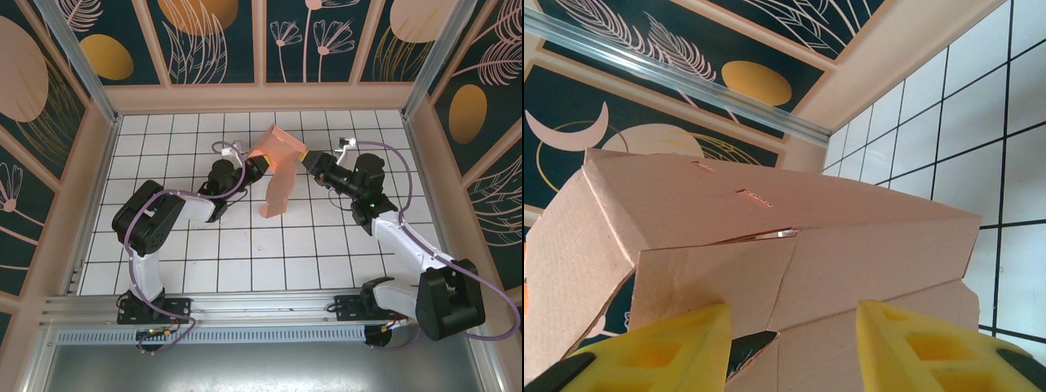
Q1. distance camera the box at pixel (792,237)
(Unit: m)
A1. 0.102

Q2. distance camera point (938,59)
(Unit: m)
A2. 0.505

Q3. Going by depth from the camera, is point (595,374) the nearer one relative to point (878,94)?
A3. Yes.

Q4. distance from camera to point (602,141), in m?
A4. 0.754

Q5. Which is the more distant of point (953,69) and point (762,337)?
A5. point (953,69)

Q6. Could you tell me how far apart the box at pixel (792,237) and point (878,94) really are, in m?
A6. 0.645

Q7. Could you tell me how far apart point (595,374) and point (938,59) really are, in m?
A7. 0.584

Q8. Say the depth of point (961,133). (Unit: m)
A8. 0.411

